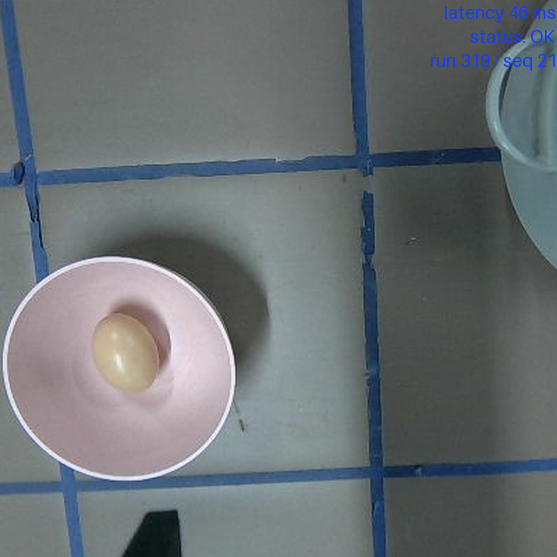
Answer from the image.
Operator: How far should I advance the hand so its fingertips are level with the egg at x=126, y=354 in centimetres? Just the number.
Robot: 28.4
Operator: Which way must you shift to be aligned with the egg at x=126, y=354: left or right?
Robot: left
